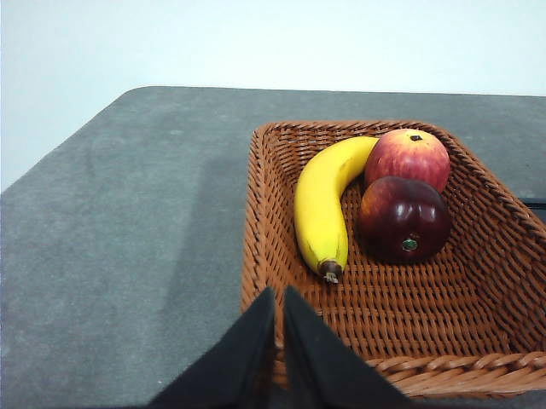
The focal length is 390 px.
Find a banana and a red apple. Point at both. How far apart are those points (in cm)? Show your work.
Banana: at (322, 181), depth ≈ 32.1 cm
Red apple: at (410, 153), depth ≈ 31.8 cm
Difference in the image plane ≈ 7.5 cm
Depth difference = 32.1 − 31.8 = 0.3 cm
Total distance = √(difference in the image plane² + depth difference²) = √(7.5² + 0.3²) = 7.5 cm
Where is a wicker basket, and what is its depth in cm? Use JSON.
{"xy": [450, 325], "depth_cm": 24.9}
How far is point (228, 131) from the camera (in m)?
0.54
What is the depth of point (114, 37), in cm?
66.7
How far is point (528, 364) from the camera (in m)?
0.17
